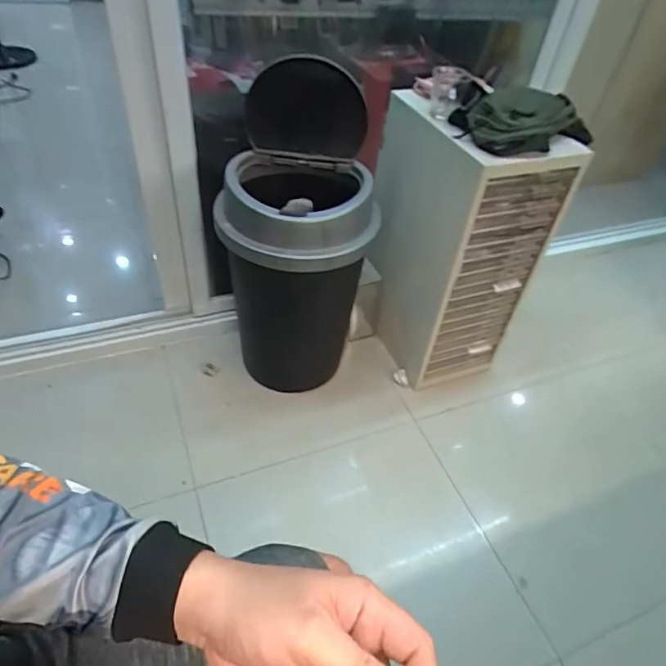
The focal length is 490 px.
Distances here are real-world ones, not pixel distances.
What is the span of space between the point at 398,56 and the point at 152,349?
125.7cm

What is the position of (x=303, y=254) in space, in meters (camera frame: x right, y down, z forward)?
(-0.062, -0.163, 1.008)

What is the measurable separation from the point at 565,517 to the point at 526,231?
2.356ft

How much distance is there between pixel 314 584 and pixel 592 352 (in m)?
1.565

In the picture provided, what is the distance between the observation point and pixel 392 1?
1648mm

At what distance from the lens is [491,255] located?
3.912 feet

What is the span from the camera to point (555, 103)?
3.661 feet

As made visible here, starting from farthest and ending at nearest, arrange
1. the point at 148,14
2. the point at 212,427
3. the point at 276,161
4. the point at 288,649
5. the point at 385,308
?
the point at 385,308 → the point at 212,427 → the point at 276,161 → the point at 148,14 → the point at 288,649

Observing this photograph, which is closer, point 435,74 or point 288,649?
point 288,649

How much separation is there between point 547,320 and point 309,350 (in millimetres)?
853

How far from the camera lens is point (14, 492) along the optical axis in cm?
34.2

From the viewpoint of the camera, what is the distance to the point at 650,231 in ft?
7.549

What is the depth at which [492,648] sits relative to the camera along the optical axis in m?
0.989

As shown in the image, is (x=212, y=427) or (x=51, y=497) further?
(x=212, y=427)

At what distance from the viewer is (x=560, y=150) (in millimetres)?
1045

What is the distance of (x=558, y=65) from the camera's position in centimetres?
145.8

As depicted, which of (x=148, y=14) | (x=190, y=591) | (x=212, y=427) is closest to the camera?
(x=190, y=591)

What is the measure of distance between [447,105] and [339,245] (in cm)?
40.8

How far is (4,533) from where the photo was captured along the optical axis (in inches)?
12.60

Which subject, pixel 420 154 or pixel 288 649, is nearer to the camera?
pixel 288 649

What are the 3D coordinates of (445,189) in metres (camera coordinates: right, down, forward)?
(0.292, -0.373, 1.271)

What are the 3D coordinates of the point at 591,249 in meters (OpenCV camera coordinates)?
(1.082, -0.351, 2.045)

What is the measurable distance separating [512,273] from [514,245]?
0.321 ft
